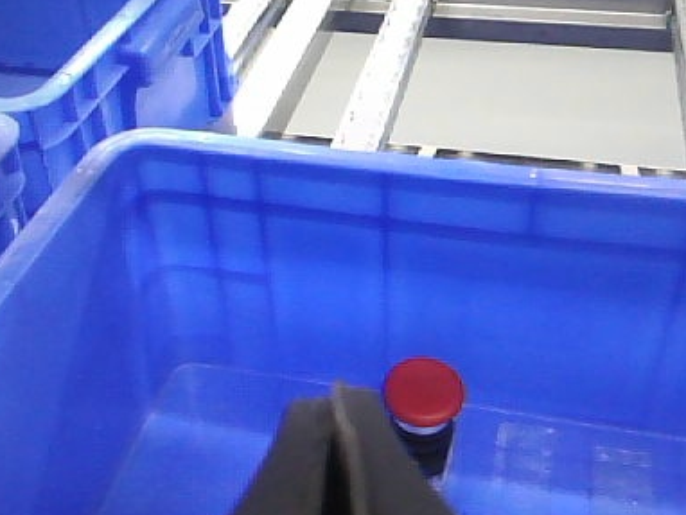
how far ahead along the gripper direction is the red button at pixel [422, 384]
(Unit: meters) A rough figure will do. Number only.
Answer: 0.27
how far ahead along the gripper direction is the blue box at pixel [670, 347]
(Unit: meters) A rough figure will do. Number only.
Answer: 0.29
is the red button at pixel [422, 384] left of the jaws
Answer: no
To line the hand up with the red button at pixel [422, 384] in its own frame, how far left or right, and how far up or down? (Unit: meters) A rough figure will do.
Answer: right by 0.05, down by 0.15
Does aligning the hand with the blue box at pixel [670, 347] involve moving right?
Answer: yes
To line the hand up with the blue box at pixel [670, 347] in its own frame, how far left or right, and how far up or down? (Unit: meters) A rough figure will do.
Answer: right by 0.17, down by 0.14
